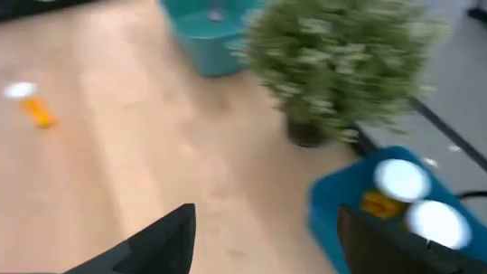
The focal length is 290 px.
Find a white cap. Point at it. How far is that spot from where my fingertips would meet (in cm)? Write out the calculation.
Where the fingertips would meet: pixel (265, 213), depth ≈ 10.9 cm
White cap: pixel (437, 222), depth ≈ 25.9 cm
Ahead = object depth − fingertip depth = 25.9 − 10.9 = 15.0 cm
Right of the fingertips ≈ 16.8 cm
Down from the fingertips ≈ 3.4 cm
Straight-line distance = √(ahead² + right² + down²) = √(15.0² + 16.8² + 3.4²) = 22.8 cm
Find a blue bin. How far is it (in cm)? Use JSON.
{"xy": [210, 44], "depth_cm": 39.8}
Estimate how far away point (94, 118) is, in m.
0.414
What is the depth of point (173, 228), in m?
0.082
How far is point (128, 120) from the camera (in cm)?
41.2
